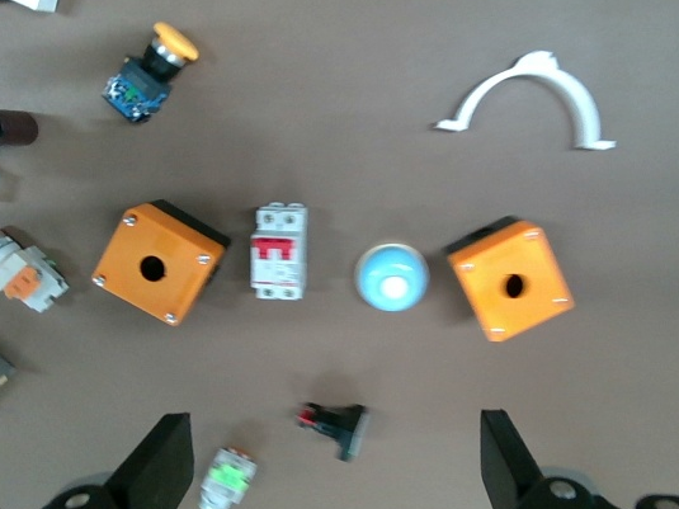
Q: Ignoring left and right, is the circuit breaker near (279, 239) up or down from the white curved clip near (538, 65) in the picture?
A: down
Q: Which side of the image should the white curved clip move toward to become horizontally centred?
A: left
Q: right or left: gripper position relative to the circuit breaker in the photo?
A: right
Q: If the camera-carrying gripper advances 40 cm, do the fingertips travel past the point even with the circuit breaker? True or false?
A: true
